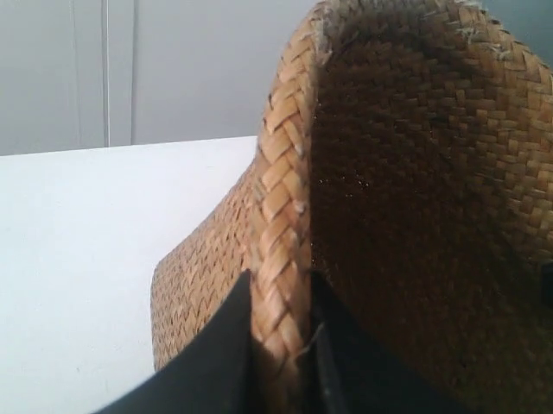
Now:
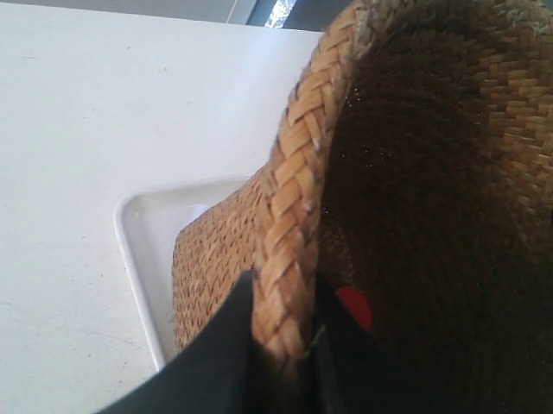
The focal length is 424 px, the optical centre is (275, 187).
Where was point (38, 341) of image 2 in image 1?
hidden
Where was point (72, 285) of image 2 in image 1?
hidden
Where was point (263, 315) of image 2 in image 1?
moved
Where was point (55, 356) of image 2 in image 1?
hidden
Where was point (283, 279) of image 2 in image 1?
moved
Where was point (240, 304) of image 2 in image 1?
on the gripper
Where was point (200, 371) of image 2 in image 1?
on the gripper
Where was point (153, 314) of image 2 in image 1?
hidden
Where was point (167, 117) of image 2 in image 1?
hidden
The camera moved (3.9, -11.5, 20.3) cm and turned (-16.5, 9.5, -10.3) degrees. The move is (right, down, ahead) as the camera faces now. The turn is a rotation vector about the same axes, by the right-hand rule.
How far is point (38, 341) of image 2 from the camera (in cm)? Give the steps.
In image 1: hidden, so can't triangulate
Estimated depth ≈ 27.8 cm
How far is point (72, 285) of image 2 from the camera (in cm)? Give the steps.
In image 1: hidden, so can't triangulate
Estimated depth ≈ 30.5 cm
